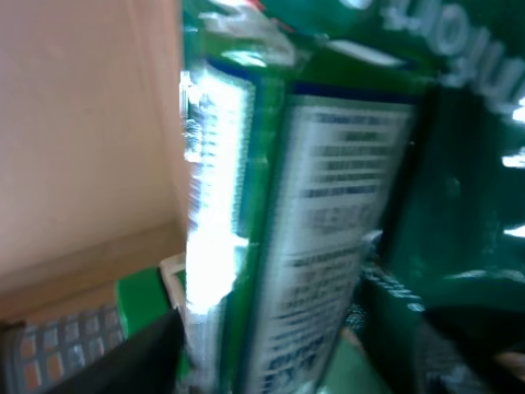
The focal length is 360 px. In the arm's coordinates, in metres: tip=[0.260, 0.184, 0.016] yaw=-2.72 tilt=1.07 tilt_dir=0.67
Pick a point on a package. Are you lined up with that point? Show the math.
Package: at (304, 100)
Where the gripper would land, going straight down: (376, 288)
Error right in the image: about 0.007 m (as if seen from straight overhead; perspective puts the point's pixel left of the landing spot)
Error up in the image: about 0.066 m
Image right, in the arm's axes = (cos(yaw), sin(yaw)) = (cos(-2.72), sin(-2.72)) = (-0.912, -0.409)
Image up, in the arm's axes = (-sin(yaw), cos(yaw)) = (0.409, -0.912)
Move = error right * image right + error up * image up = 0.007 * (-0.912, -0.409) + 0.066 * (0.409, -0.912) = (0.021, -0.063) m
Target = tip + move = (0.260, 0.184) + (0.021, -0.063) = (0.281, 0.121) m
Length of the move = sqrt(0.021^2 + (-0.063)^2) = 0.066 m
Lined up (within 0.02 m)? 0.066 >= 0.02, so no
